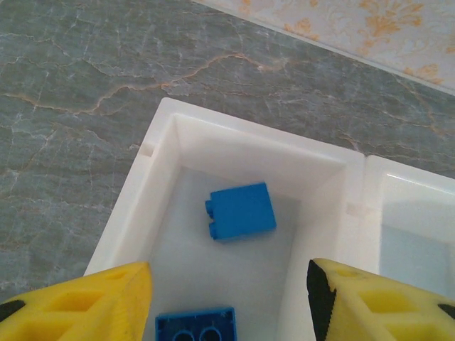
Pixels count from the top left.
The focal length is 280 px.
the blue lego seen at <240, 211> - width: 4.0 cm.
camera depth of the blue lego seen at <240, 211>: 18.2 cm.
